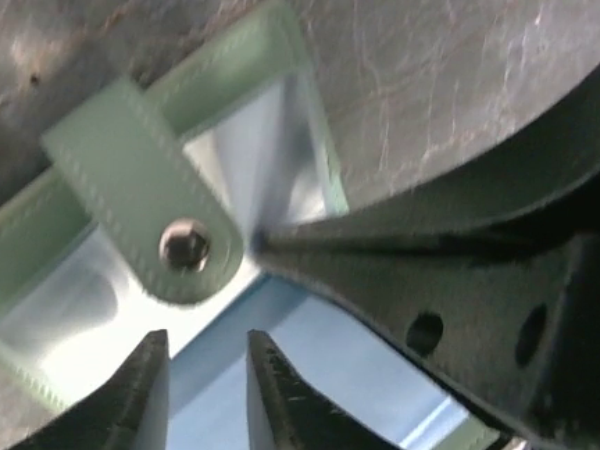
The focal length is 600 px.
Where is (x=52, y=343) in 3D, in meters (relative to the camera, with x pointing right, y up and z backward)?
(-0.062, -0.030, -0.143)

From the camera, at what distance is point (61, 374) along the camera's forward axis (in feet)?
0.492

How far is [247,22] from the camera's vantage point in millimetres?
140

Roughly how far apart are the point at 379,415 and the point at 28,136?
0.143 m

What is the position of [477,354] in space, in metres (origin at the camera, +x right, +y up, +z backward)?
(0.025, -0.018, -0.088)

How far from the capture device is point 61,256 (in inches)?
5.21

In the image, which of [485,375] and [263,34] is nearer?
[485,375]

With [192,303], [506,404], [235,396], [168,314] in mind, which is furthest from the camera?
[235,396]

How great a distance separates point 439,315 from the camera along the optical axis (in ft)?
0.341

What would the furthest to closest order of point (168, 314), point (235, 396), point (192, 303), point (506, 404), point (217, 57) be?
1. point (235, 396)
2. point (168, 314)
3. point (217, 57)
4. point (192, 303)
5. point (506, 404)

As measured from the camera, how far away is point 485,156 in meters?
0.111

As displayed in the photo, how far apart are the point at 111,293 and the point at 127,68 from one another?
56 mm

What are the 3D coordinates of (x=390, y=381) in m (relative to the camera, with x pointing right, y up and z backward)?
(0.029, -0.052, -0.202)

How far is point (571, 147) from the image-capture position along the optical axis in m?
0.084

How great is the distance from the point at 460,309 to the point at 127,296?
0.286 ft

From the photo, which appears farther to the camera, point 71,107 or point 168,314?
point 168,314

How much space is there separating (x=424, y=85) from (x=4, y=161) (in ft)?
0.412

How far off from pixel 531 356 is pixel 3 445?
0.468ft

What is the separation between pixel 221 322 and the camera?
0.182 metres

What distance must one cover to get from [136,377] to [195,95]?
6.9 cm

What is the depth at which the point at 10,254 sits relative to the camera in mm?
125

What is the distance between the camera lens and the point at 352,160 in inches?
7.39
